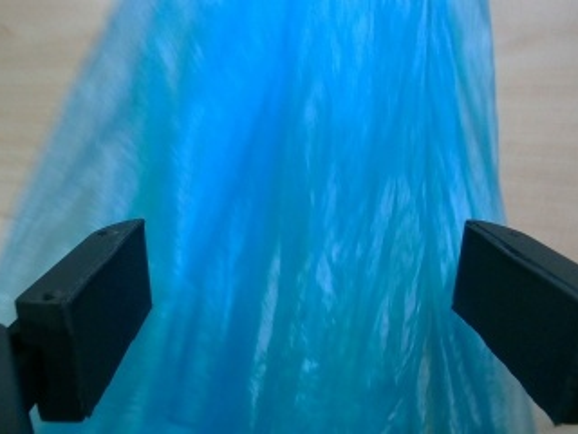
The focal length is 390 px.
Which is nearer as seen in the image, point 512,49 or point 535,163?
point 535,163

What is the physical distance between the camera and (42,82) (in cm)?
17.8

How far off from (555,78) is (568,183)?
6.0cm

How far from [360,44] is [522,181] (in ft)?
0.308

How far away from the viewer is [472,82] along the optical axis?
0.178 m

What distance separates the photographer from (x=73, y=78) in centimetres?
17.9

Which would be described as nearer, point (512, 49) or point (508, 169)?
point (508, 169)

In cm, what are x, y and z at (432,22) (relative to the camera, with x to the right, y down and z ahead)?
(7.1, -9.6, 19.7)

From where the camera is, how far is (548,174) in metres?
0.155

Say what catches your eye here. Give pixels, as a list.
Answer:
- blue film (286, 208)

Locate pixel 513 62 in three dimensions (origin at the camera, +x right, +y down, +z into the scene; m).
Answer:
(0.104, -0.072, 0.187)

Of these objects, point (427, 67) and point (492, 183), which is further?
point (427, 67)

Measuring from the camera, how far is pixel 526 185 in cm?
15.2

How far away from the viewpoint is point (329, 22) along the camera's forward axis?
0.635ft

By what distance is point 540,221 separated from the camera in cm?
14.4

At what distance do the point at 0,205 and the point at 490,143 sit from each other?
19.6 centimetres

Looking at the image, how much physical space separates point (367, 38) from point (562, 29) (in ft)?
0.326

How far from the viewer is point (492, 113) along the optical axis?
0.170m
